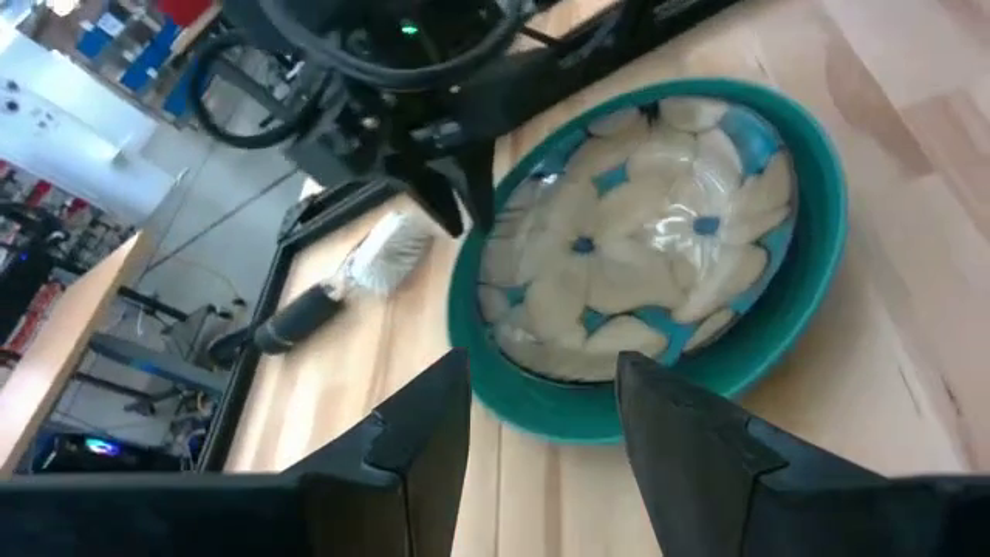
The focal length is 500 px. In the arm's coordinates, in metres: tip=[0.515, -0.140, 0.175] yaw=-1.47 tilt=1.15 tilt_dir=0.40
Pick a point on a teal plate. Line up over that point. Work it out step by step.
Teal plate: pixel (565, 412)
Where the gripper would land: (746, 540)
Gap right in the image ≈ -0.067 m
Gap up in the image ≈ 0.068 m
Image right, in the arm's axes = (cos(yaw), sin(yaw)) = (cos(-1.47), sin(-1.47)) = (0.101, -0.995)
Image up, in the arm's axes = (-sin(yaw), cos(yaw)) = (0.995, 0.101)
Move = gap right × image right + gap up × image up = -0.067 × (0.101, -0.995) + 0.068 × (0.995, 0.101) = (0.061, 0.074) m
New position = tip + move = (0.515, -0.140) + (0.061, 0.074) = (0.576, -0.066) m
Distance to move = √(0.061² + 0.074²) = 0.096 m
Lined up before the move (within 0.02 m)? 0.096 ≥ 0.02, so no
